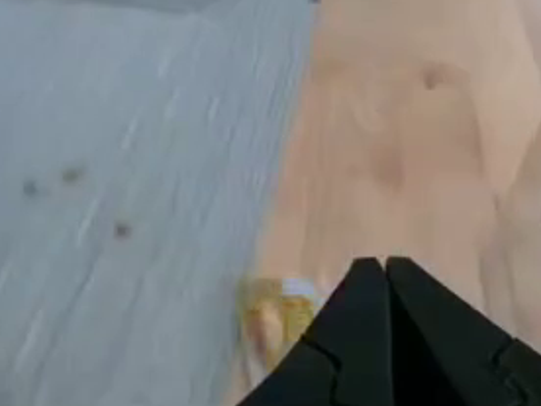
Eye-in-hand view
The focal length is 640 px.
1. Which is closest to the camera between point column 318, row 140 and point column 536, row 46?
point column 318, row 140
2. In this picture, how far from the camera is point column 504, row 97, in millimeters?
358
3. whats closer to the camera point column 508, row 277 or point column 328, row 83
point column 508, row 277
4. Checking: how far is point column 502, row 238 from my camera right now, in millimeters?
294
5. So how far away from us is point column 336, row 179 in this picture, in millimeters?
305
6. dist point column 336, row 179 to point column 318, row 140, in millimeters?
26
